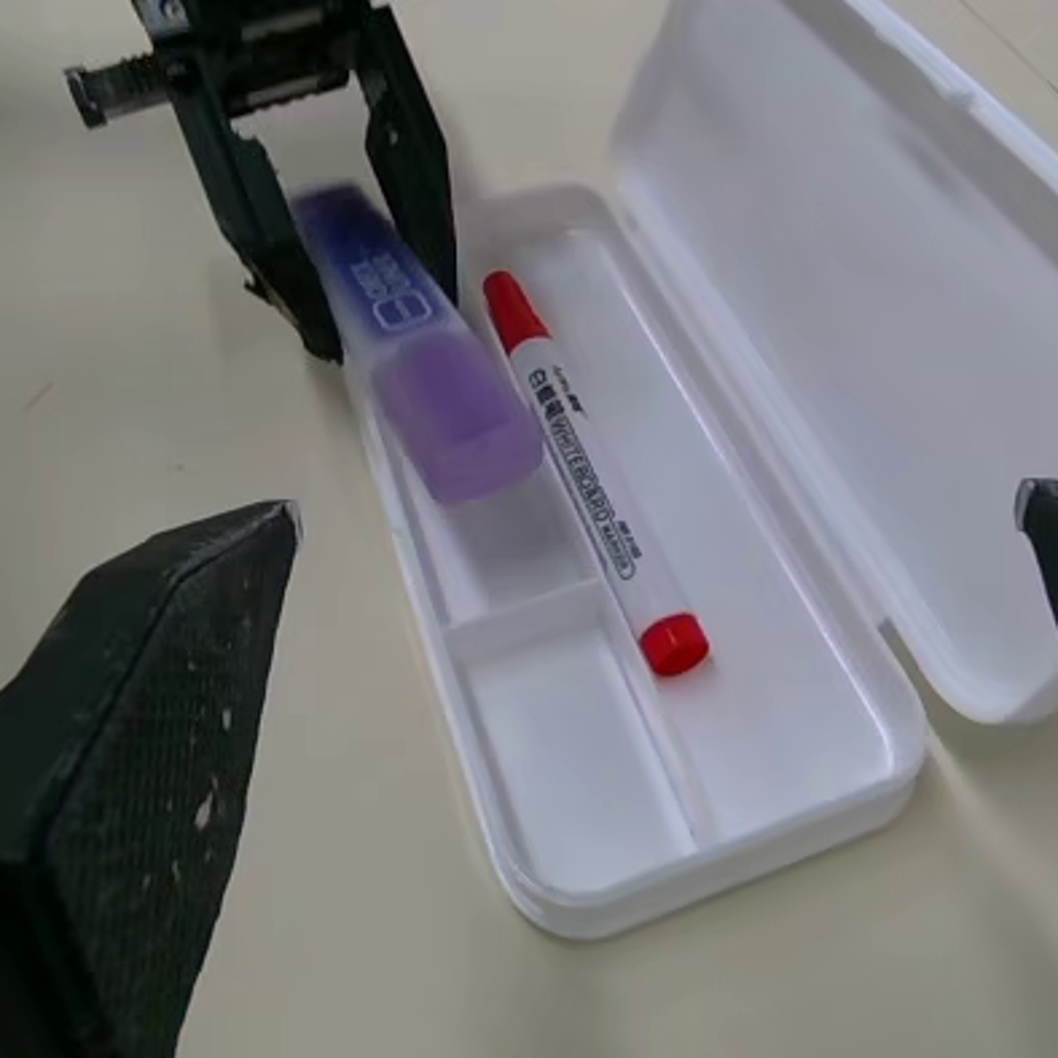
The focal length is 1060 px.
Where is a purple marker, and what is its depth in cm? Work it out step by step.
Position in the image: (471, 439)
Edge pixels: (357, 371), (455, 310)
Apparent size = sqrt((455 - 357)**2 + (371 - 310)**2) = 115 px
Physical size ~ 2.5 cm
Depth = focal length * physical size / apparent size = 1060 * 2.5 / 115 = 23.0 cm
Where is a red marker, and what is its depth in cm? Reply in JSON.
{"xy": [667, 629], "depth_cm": 21.9}
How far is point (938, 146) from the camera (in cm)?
20.7
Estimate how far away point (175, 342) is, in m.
0.294
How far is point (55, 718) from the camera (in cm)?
6.3
